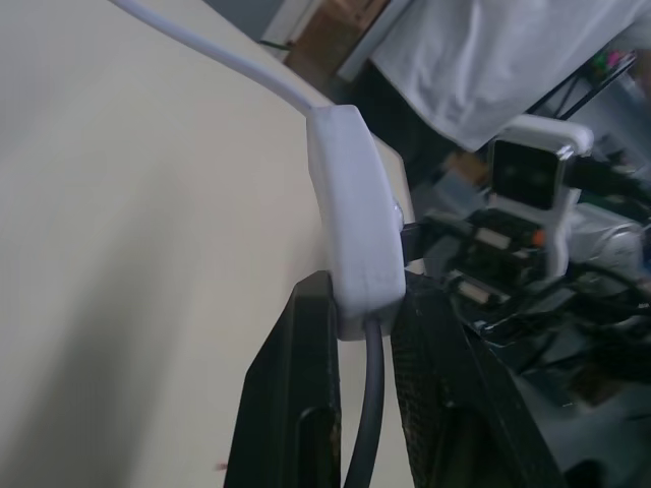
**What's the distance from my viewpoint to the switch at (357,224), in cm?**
Depth: 8.1 cm.

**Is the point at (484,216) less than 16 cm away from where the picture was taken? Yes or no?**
no

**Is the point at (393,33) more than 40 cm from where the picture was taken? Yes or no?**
yes

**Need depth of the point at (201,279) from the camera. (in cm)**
It's about 23.2 cm away.

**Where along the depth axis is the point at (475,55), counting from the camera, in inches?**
I'd say 34.4 in.

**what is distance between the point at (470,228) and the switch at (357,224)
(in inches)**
That's roughly 7.0 in.

